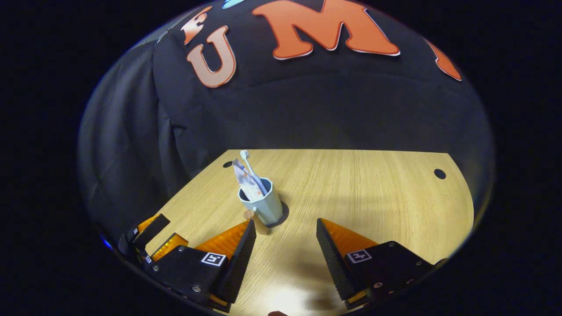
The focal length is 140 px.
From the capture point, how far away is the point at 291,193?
44.3cm

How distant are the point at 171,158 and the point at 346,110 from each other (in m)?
0.98

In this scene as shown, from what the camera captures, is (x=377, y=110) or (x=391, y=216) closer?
(x=391, y=216)

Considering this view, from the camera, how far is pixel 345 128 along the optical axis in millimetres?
505

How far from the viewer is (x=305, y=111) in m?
0.52

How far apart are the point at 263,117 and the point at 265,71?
0.24 metres

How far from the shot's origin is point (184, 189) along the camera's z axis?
0.61 m

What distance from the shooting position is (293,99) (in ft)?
1.64

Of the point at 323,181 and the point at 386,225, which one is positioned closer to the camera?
the point at 386,225

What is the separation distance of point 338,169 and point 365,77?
39.2cm

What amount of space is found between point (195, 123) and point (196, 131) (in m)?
0.05

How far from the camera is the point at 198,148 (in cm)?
70.8

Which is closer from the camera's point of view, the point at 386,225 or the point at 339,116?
the point at 386,225

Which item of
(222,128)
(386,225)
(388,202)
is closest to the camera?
(386,225)

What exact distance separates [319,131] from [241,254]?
562 millimetres

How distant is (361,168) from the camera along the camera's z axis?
45.1 centimetres

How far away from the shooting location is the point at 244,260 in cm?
8.6

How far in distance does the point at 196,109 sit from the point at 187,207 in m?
0.56

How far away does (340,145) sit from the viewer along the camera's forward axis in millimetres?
569

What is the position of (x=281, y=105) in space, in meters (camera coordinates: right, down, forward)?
(-0.003, -0.266, 0.533)

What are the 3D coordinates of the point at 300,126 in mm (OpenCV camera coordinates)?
(77, -172, 578)

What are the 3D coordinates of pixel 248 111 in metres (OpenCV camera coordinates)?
(-0.152, -0.265, 0.592)

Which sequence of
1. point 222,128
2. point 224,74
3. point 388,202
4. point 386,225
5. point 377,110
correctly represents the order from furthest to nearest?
point 222,128 > point 224,74 > point 377,110 > point 388,202 > point 386,225
